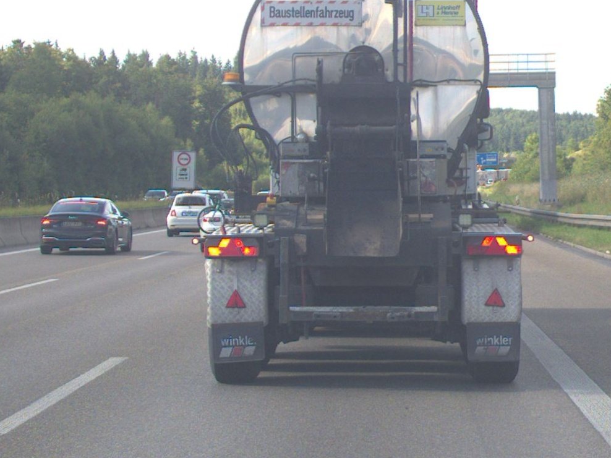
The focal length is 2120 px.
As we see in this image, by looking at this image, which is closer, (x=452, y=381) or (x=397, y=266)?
(x=397, y=266)

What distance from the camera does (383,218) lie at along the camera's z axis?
1611 centimetres

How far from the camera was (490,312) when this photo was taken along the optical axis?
1592 cm

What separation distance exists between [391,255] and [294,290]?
2.64 ft

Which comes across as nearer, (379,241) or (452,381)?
(379,241)

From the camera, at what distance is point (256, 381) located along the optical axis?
53.6 ft

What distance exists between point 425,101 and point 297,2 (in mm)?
1264

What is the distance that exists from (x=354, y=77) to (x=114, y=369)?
341 centimetres

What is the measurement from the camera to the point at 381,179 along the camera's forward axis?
16.5m

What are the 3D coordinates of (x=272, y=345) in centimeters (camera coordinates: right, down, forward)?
(-25, 87, 1599)

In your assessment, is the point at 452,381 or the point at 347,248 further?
the point at 452,381

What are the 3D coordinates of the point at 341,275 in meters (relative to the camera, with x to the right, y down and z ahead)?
(0.27, 0.35, 16.13)

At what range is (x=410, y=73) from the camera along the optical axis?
652 inches

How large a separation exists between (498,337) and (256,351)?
183 cm

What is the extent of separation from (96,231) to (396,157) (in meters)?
34.3

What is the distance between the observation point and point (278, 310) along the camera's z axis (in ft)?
52.4

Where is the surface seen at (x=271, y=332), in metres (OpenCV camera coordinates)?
(-0.26, 0.77, 16.00)

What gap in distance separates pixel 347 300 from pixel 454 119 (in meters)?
3.04

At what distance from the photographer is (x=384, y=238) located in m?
15.9

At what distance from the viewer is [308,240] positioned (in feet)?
52.3

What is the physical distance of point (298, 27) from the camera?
16.5 m
